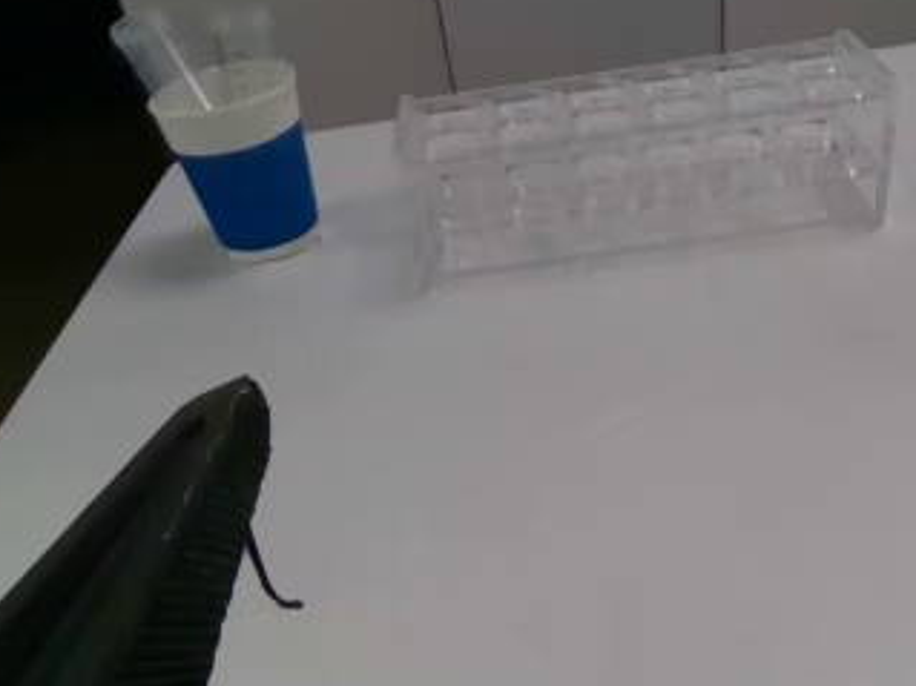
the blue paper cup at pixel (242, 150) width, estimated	6.5 centimetres.
